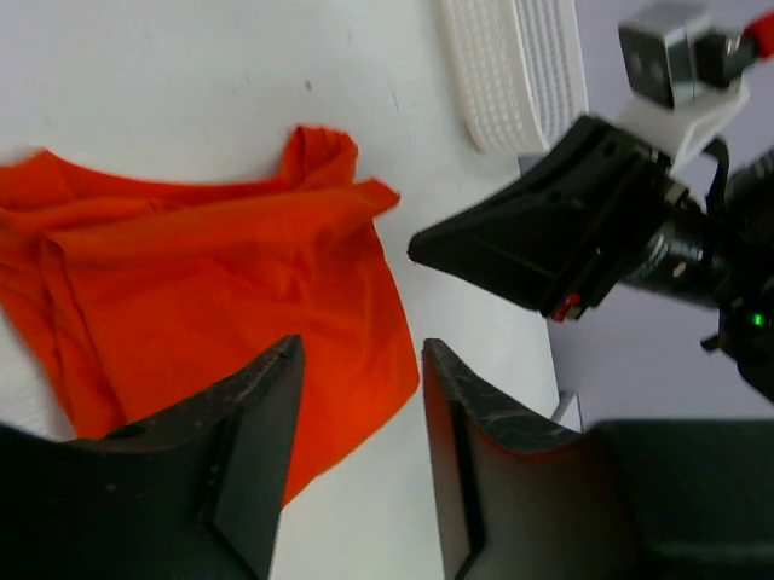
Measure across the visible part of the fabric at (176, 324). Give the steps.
Real size ≈ 23.8 cm
Endpoints: (25, 338), (400, 304)
Apparent size = √((400 - 25)² + (338 - 304)²) = 377 px
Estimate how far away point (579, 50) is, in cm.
62.0
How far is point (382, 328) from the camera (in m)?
0.357
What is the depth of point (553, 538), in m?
0.048
